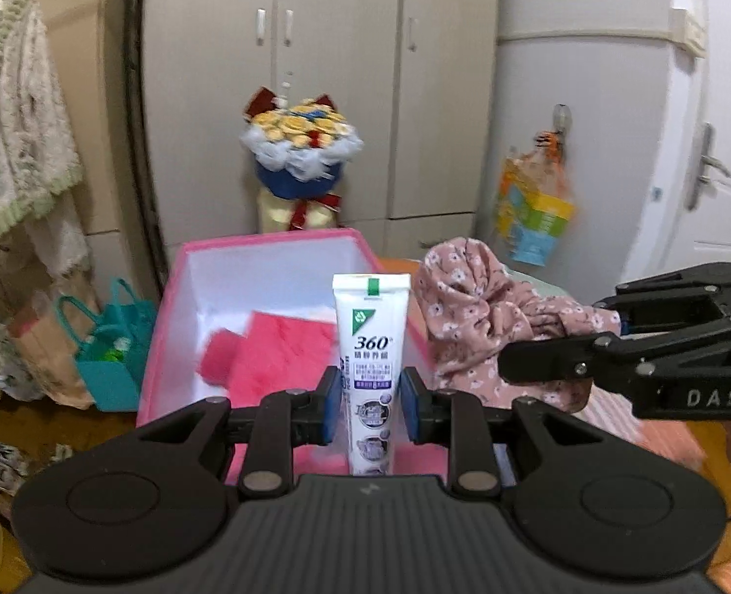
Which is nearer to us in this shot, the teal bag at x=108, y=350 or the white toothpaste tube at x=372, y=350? The white toothpaste tube.
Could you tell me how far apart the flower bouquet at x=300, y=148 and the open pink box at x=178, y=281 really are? 18.1 in.
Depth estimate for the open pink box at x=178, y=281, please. 13.1 in.
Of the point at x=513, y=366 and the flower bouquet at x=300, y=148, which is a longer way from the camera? The flower bouquet at x=300, y=148.
